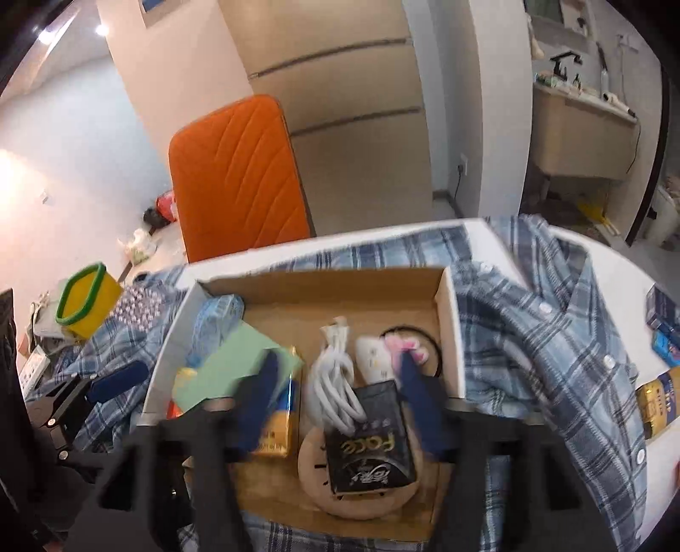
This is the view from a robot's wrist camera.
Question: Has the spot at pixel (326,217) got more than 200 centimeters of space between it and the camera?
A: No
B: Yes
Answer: A

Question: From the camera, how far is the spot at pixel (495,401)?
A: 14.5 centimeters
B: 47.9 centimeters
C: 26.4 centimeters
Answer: A

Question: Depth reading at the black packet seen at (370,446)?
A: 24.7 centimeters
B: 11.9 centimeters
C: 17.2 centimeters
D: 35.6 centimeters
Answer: B

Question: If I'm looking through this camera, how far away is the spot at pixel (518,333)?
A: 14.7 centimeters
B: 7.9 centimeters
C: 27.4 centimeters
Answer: A

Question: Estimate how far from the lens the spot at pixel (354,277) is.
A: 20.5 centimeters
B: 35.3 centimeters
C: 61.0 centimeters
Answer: A

